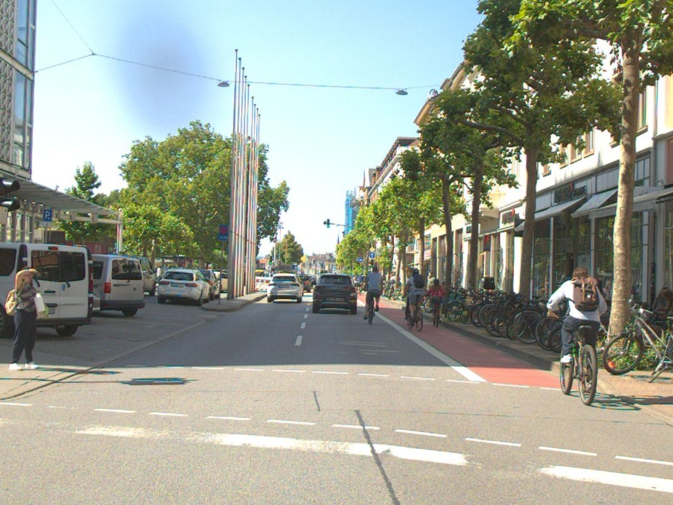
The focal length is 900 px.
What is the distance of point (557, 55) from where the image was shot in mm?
18145

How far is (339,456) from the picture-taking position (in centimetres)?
746

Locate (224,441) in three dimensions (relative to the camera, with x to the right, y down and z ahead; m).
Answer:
(-1.02, 1.63, 8.11)

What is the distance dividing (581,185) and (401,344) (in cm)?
1644

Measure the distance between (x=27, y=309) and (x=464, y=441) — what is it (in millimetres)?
8076

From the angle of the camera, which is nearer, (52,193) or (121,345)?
(121,345)

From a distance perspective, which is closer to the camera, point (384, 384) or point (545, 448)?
point (545, 448)

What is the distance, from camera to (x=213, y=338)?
2158 cm

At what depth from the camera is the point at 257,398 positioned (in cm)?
1111

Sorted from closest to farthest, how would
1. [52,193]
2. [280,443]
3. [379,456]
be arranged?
[379,456] < [280,443] < [52,193]

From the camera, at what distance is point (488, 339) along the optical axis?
888 inches

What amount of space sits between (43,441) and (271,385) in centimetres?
455

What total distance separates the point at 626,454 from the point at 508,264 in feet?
130

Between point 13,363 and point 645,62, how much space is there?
12835 millimetres

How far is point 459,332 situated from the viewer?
84.8 ft

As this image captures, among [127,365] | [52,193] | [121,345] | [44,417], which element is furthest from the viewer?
[52,193]

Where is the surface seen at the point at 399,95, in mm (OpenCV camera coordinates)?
(2718, -6454, 38987)

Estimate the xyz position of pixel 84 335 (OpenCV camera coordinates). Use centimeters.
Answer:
(-585, 183, 2084)

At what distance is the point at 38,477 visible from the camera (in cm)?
668

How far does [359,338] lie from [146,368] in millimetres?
8001

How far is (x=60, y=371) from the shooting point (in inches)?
547

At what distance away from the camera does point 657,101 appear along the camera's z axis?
27562 millimetres

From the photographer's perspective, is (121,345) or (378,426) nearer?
(378,426)
